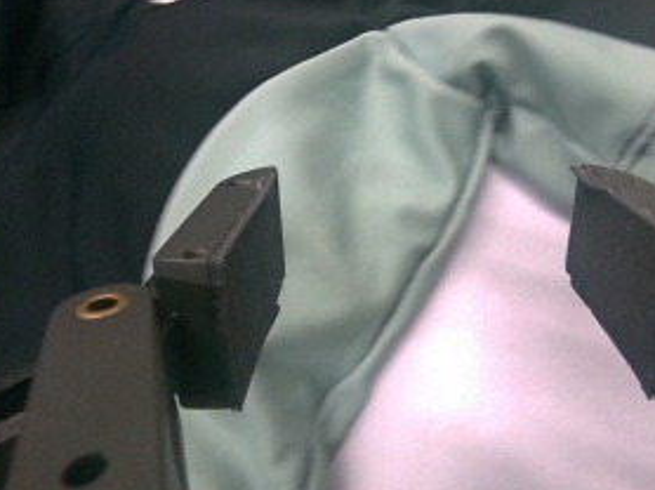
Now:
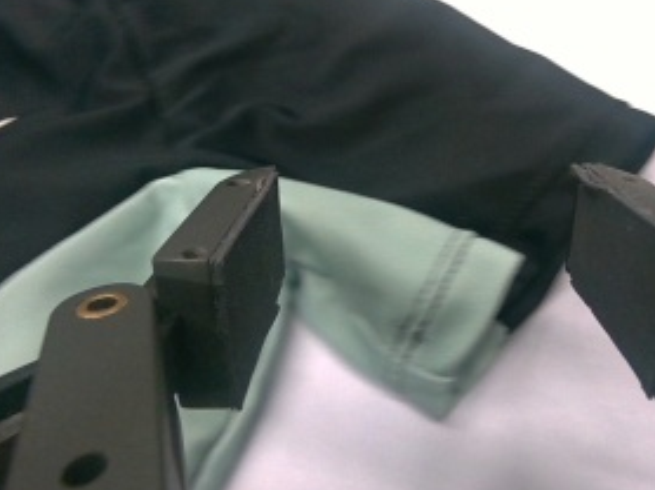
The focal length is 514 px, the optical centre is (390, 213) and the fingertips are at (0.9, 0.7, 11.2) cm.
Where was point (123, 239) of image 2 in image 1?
[344, 73]
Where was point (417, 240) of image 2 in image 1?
[648, 61]
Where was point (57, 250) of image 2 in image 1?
[293, 70]
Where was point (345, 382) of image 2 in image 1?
[546, 221]
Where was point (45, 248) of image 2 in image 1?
[283, 68]
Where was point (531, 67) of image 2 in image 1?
out of view
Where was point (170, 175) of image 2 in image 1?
[377, 29]
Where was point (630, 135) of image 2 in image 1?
out of view
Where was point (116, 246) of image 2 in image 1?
[339, 77]
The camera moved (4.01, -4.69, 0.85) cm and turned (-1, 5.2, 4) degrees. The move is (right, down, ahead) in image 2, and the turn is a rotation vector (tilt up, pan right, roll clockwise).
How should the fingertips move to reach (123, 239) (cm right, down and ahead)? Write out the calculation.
Match in image 1: (344, 73)
Lens distortion: small
Corrected for the turn = (344, 73) rotated by (1, -5.2, -4) degrees = (286, 67)
Parallax in y = 67 - 239 = -172 px
Pixels from centre = 67 - 213 = -146 px
Depth = (focal length * move down - pixels from centre * move ahead) / parallax = (514 * (-4.69) - (-146) * 0.85) / (-172) = (-2410.66 - (-124.1)) / (-172) = -2286.56 / (-172) = 13.3 cm
Right of the camera = (x - centre x) * depth / focal length = (123 - 390) * 13.3 / 514 = -6.9 cm
Down from the camera = (y - centre y) * depth / focal length = (239 - 213) * 13.3 / 514 = 0.7 cm
Offset = (right, down, depth) - fingertips = (-6.9, 0.7, 13.3) - (0.9, 0.7, 11.2) = (-7.8, 0.0, 2.1) cm
Between the fingers? no
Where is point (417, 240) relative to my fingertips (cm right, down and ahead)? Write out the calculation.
Match in image 1: (648, 61)
Lens distortion: small
Corrected for the turn = (648, 61) rotated by (1, -5.2, -4) degrees = (582, 42)
Parallax in y = 42 - 240 = -198 px
Pixels from centre = 42 - 213 = -171 px
Depth = (focal length * move down - pixels from centre * move ahead) / parallax = (514 * (-4.69) - (-171) * 0.85) / (-198) = (-2410.66 - (-145.35)) / (-198) = -2265.31 / (-198) = 11.4 cm
Right of the camera = (x - centre x) * depth / focal length = (417 - 390) * 11.4 / 514 = 0.6 cm
Down from the camera = (y - centre y) * depth / focal length = (240 - 213) * 11.4 / 514 = 0.6 cm
Offset = (right, down, depth) - fingertips = (0.6, 0.6, 11.4) - (0.9, 0.7, 11.2) = (-0.3, -0.1, 0.2) cm
Between the fingers? yes
